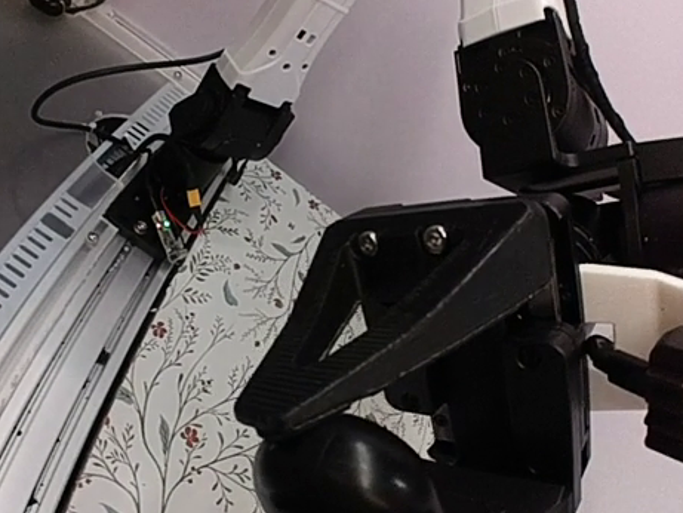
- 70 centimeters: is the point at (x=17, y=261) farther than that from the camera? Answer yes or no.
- No.
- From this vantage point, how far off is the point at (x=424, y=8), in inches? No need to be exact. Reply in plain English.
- In camera coordinates, the point at (x=424, y=8) has a depth of 22 inches.
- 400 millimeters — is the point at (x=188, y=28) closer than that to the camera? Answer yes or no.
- No.
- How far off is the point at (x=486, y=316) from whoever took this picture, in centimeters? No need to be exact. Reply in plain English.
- The camera sees the point at (x=486, y=316) at a depth of 10 centimeters.
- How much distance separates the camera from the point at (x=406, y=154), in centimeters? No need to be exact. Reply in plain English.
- The depth of the point at (x=406, y=154) is 69 centimeters.
